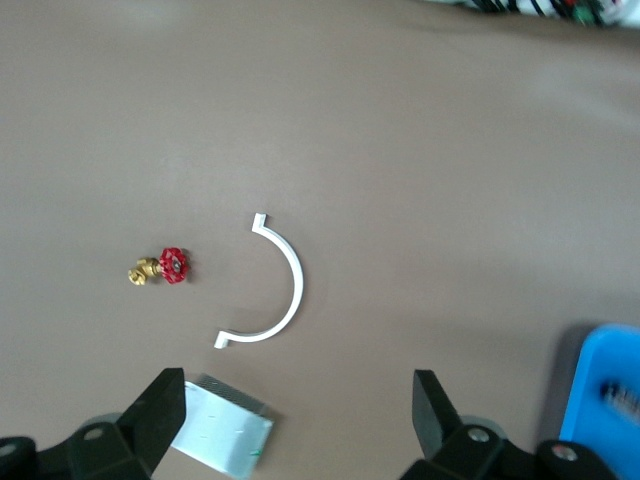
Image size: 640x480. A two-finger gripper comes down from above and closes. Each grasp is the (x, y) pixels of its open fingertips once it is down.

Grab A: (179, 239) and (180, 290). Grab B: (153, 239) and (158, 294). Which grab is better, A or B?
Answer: A

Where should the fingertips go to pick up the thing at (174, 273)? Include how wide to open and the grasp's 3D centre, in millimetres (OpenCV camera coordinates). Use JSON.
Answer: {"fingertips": [[174, 237], [180, 292]], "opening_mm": 78, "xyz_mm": [-206, 29, 546]}

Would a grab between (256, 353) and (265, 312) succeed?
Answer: Yes

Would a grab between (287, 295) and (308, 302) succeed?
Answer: Yes

